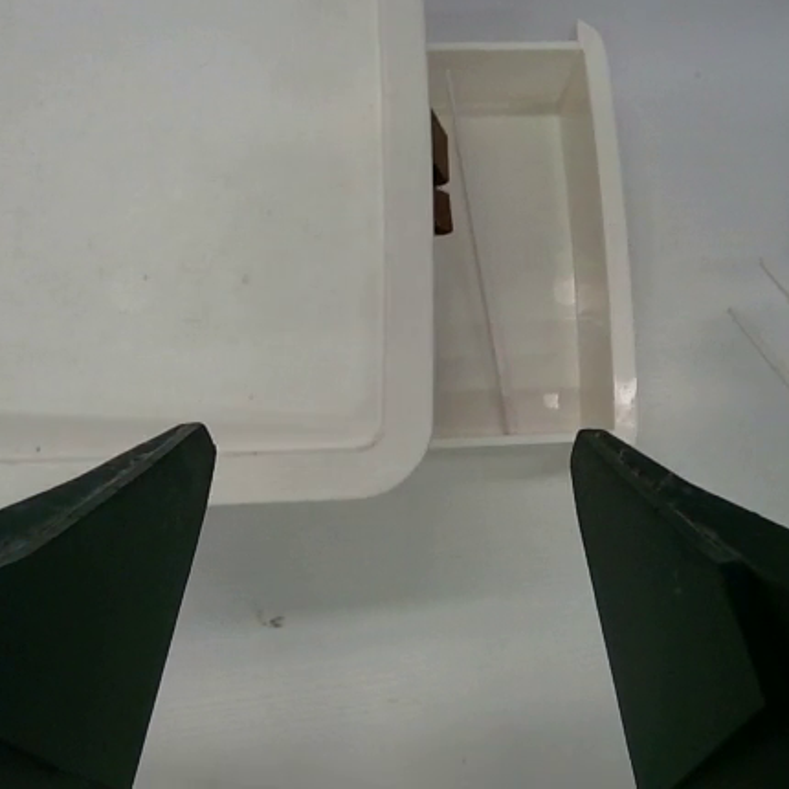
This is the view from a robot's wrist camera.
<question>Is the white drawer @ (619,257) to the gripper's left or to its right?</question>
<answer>Right</answer>
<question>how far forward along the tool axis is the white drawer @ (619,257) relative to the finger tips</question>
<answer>0.237 m</answer>
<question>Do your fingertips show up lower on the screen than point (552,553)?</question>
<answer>No</answer>
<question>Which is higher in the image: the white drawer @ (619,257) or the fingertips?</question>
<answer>The white drawer @ (619,257)</answer>
